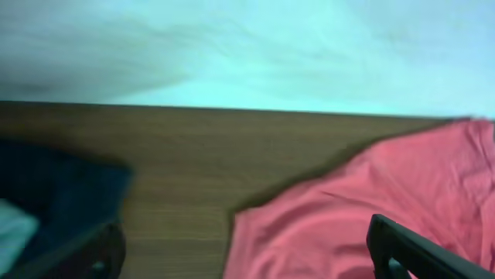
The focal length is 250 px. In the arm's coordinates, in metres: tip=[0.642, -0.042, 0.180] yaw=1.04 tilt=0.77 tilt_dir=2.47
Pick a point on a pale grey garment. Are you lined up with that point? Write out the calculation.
Pale grey garment: pixel (18, 222)
Going straight down, the gripper lands at: (224, 222)
Gap right in the image ≈ -0.170 m
Gap up in the image ≈ 0.000 m
Image right, in the arm's axes = (cos(yaw), sin(yaw)) = (cos(1.04), sin(1.04)) = (0.506, 0.862)
Image up, in the arm's axes = (-sin(yaw), cos(yaw)) = (-0.862, 0.506)
Move = gap right * image right + gap up * image up = -0.170 * (0.506, 0.862) + 0.000 * (-0.862, 0.506) = (-0.086, -0.147) m
Target = tip + move = (0.642, -0.042) + (-0.086, -0.147) = (0.556, -0.189) m
Length of the move = sqrt((-0.086)^2 + (-0.147)^2) = 0.170 m
Lined up (within 0.02 m)? 0.170 >= 0.02, so no
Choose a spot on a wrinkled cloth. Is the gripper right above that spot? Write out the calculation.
Wrinkled cloth: pixel (418, 179)
Going straight down, the gripper lands at: (224, 222)
Gap right in the image ≈ 0.245 m
Gap up in the image ≈ 0.053 m
Image right, in the arm's axes = (cos(yaw), sin(yaw)) = (cos(1.04), sin(1.04)) = (0.506, 0.862)
Image up, in the arm's axes = (-sin(yaw), cos(yaw)) = (-0.862, 0.506)
Move = gap right * image right + gap up * image up = 0.245 * (0.506, 0.862) + 0.053 * (-0.862, 0.506) = (0.078, 0.238) m
Target = tip + move = (0.642, -0.042) + (0.078, 0.238) = (0.720, 0.196) m
Length of the move = sqrt(0.078^2 + 0.238^2) = 0.250 m
Lined up (within 0.02 m)? 0.250 >= 0.02, so no
